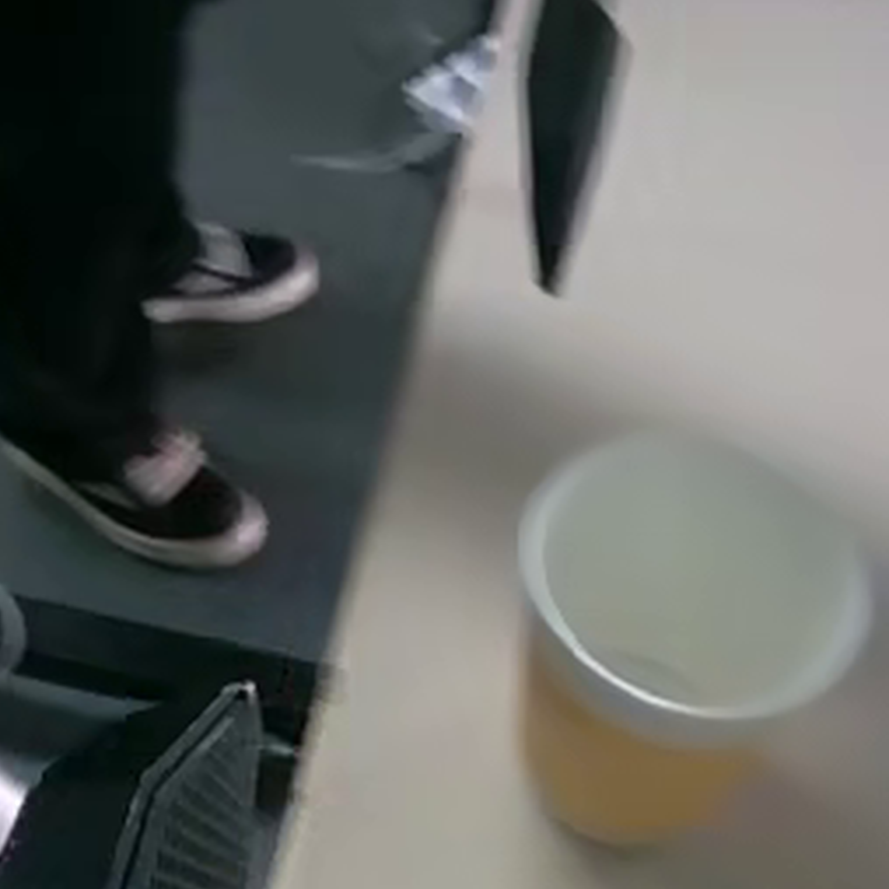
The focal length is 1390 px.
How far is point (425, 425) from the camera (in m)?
0.406
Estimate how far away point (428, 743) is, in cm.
35.2
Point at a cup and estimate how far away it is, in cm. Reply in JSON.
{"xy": [698, 596], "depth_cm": 30.9}
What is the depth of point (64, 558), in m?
1.222
